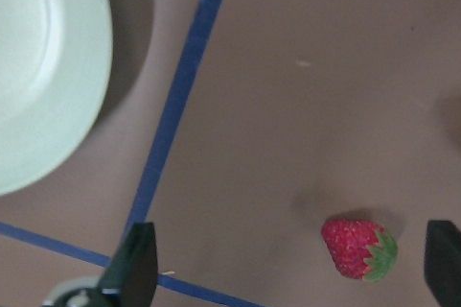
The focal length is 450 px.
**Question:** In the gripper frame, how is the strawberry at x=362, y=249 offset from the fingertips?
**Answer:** Go 1.6 inches to the right, 1.6 inches down and 2.6 inches forward.

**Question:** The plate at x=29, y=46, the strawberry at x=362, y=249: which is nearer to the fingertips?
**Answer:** The strawberry sits closer.

